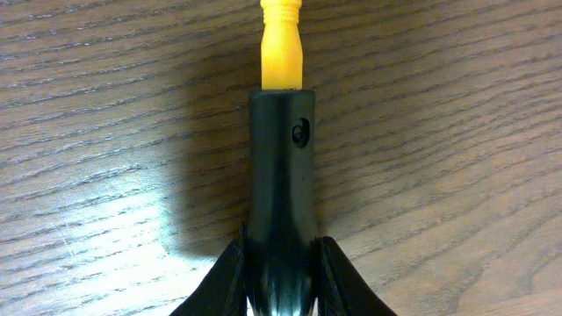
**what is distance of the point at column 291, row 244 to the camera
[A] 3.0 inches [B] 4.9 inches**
[A]

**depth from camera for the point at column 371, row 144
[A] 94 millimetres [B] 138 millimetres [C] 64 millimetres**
[A]

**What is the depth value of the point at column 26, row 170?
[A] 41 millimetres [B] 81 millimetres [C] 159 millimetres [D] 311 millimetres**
[B]

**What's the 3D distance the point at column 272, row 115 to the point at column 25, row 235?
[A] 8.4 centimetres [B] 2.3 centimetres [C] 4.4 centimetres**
[A]

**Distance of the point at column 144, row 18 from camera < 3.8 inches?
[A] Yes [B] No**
[A]

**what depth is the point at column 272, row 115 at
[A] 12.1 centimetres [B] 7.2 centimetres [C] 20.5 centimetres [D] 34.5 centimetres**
[B]

